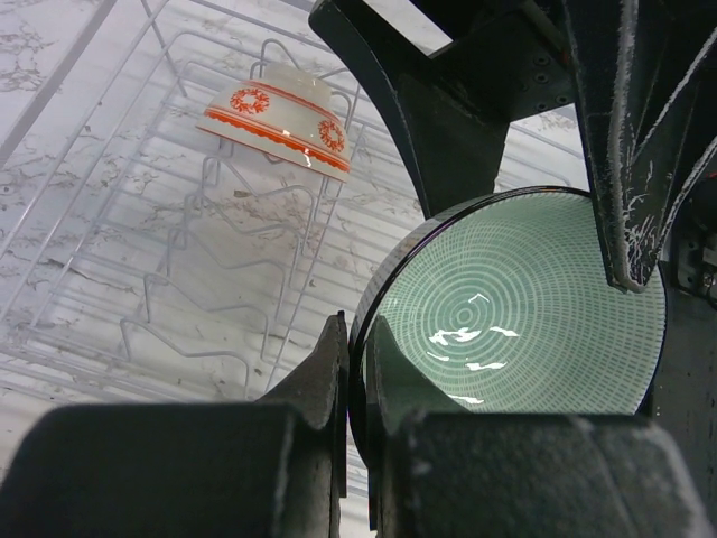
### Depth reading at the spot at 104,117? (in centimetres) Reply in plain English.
Looks like 38.4cm.

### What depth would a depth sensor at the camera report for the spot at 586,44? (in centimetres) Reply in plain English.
About 11.0cm.

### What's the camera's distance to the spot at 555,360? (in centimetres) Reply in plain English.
It's roughly 16.6cm from the lens.

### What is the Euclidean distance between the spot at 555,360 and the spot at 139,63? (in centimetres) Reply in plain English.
The distance is about 43.6cm.

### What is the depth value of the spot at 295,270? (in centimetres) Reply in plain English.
About 37.7cm from the camera.

